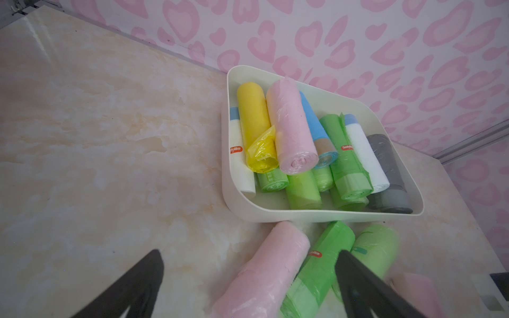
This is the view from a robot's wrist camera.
gripper lateral delta to the pink roll located at (297, 156): 2 inches to the right
fingertip-to-dark green roll located at (350, 176) distance: 10 inches
the blue roll located at (327, 153) left-right relation to gripper: Right
fingertip distance (the storage box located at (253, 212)): 5 inches
tool tip to the blue roll located at (327, 153) along axis: 7 inches
the pink roll located at (297, 156) depth along approach from fingertips: 5 inches
